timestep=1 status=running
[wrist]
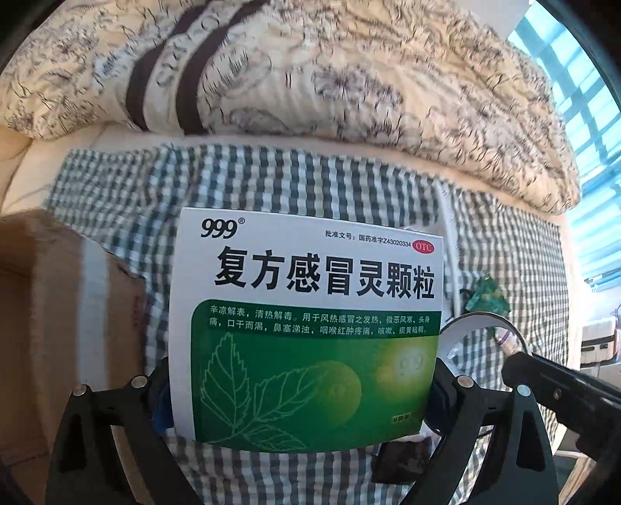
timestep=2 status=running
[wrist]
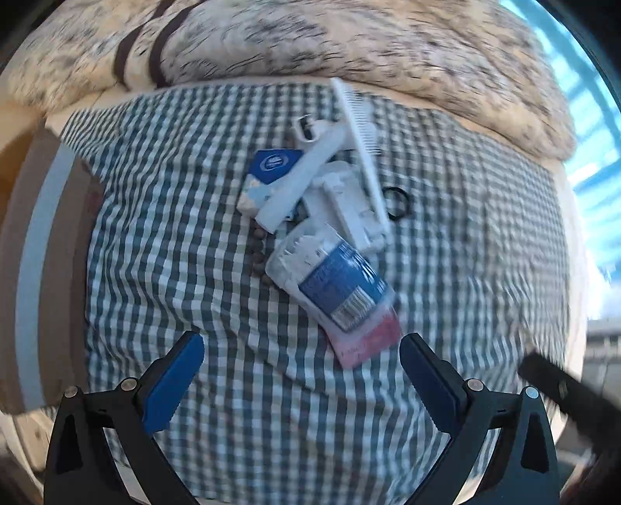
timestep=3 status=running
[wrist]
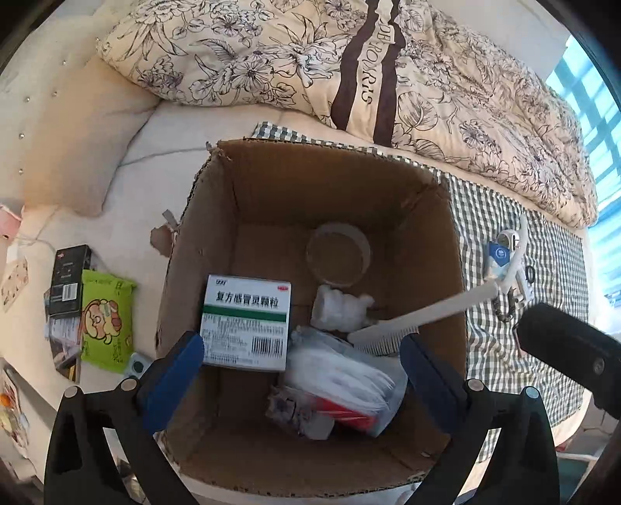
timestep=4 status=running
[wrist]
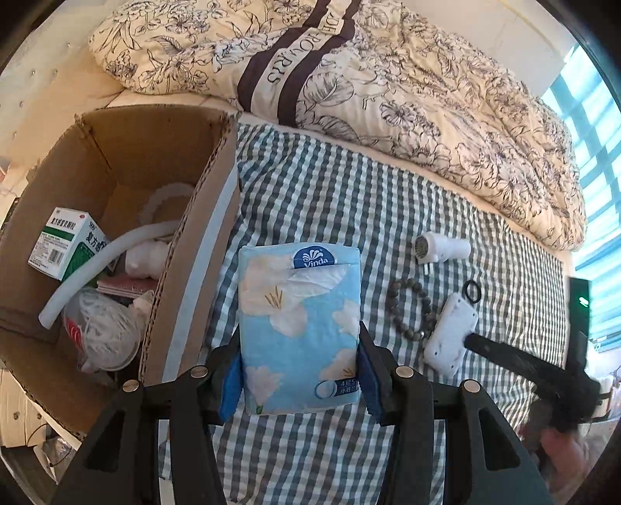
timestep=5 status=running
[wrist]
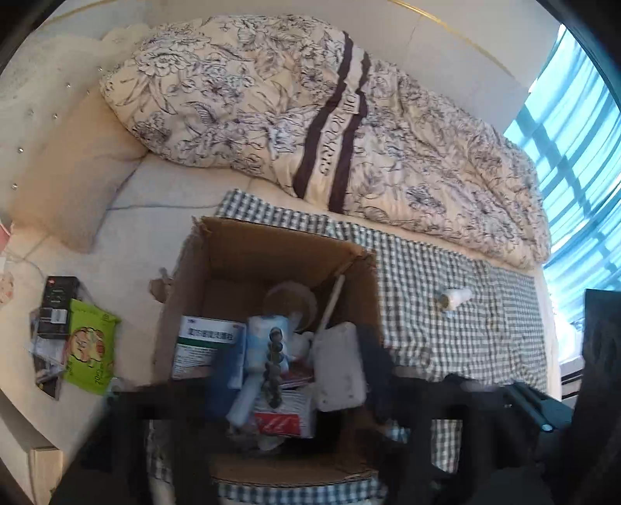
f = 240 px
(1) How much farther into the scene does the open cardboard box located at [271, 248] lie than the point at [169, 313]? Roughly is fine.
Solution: 9 centimeters
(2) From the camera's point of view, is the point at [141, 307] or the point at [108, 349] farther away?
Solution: the point at [141, 307]
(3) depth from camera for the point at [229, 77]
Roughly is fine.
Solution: 44 centimeters
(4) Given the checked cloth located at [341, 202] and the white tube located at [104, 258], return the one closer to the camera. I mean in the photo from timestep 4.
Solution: the white tube
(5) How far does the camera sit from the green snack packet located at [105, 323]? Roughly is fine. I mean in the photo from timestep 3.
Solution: 23 centimeters
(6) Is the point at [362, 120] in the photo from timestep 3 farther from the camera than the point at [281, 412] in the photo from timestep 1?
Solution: yes
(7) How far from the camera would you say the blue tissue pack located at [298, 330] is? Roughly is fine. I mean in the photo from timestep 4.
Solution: 10 centimeters
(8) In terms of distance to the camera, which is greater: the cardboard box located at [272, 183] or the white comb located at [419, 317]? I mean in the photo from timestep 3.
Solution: the cardboard box
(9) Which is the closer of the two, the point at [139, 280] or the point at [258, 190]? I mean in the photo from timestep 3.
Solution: the point at [258, 190]
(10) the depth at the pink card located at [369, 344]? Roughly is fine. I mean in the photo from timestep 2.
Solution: 19 centimeters
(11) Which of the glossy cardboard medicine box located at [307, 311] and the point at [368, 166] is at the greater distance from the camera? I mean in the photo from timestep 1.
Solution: the point at [368, 166]
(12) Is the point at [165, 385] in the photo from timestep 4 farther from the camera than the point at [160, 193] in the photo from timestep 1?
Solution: no
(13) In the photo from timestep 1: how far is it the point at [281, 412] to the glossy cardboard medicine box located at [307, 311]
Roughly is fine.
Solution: 3 centimeters
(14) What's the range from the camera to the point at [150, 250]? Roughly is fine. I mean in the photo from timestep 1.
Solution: 19 centimeters
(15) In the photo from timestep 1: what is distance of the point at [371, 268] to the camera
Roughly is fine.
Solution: 7 centimeters
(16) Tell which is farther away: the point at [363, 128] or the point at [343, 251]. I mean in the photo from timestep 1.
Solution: the point at [363, 128]
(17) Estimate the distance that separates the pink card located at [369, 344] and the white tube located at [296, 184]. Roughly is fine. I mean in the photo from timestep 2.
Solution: 16 centimeters
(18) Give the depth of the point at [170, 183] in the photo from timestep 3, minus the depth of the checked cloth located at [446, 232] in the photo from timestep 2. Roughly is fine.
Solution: 10 centimeters
